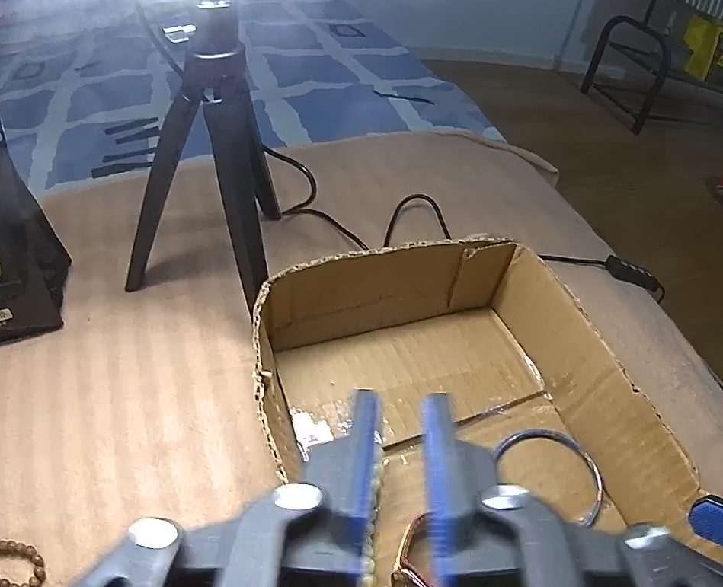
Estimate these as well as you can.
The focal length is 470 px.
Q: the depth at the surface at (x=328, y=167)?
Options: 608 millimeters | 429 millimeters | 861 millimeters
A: 429 millimeters
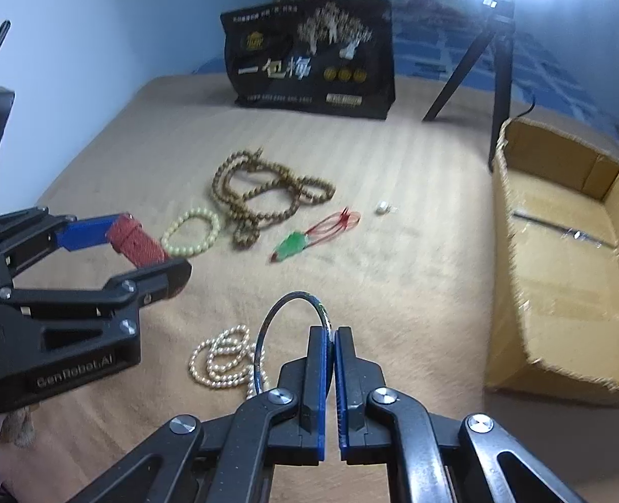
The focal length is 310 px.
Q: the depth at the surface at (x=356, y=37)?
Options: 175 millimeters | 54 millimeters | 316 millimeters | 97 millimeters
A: 316 millimeters
